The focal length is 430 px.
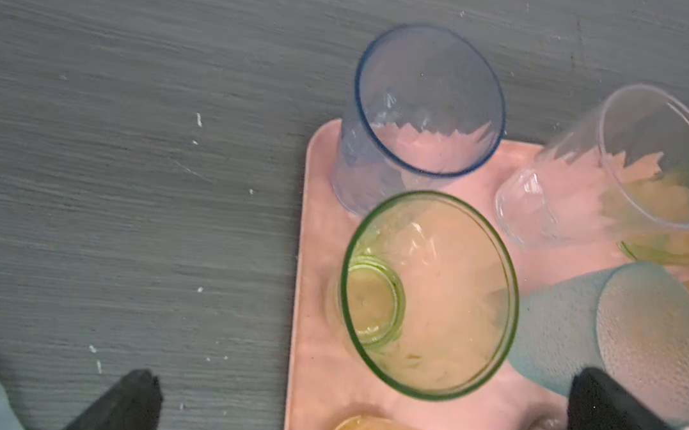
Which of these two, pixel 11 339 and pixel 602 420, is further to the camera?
pixel 11 339

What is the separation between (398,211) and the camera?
210 millimetres

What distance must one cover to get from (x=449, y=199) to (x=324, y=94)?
19.1cm

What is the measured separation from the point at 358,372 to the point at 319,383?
0.092ft

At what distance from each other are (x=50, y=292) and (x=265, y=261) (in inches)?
5.33

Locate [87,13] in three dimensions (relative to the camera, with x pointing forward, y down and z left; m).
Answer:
(0.332, -0.151, 0.204)

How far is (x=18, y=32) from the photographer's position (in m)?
0.32

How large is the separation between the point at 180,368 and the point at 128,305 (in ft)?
0.17

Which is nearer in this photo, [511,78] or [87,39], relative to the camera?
[87,39]

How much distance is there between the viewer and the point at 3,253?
29.0cm

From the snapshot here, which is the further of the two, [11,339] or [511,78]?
[511,78]

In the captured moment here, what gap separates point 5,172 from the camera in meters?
0.30

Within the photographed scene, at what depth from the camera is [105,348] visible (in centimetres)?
29.1

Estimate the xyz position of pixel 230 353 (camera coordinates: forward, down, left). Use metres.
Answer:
(0.305, 0.083, 0.075)

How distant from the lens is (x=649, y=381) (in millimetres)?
232

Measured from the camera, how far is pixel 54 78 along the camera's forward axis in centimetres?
31.7

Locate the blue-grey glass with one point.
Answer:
(423,102)

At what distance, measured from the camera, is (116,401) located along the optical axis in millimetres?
88
